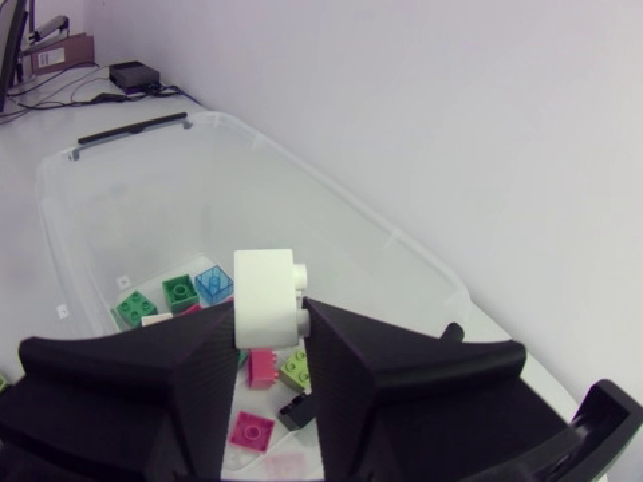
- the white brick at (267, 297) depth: 10 centimetres.
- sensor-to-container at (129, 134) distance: 21 centimetres.
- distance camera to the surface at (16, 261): 25 centimetres.
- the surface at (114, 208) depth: 23 centimetres.
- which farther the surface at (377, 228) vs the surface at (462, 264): The surface at (462, 264).
